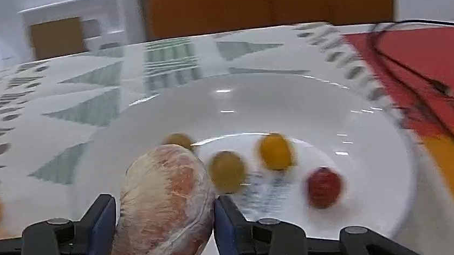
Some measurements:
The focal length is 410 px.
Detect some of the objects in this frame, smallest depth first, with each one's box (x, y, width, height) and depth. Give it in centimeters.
- red ball: [307, 167, 36, 42], 21.8 cm
- brown round fruit: [209, 151, 38, 43], 24.4 cm
- brown round fruit: [161, 133, 33, 19], 27.4 cm

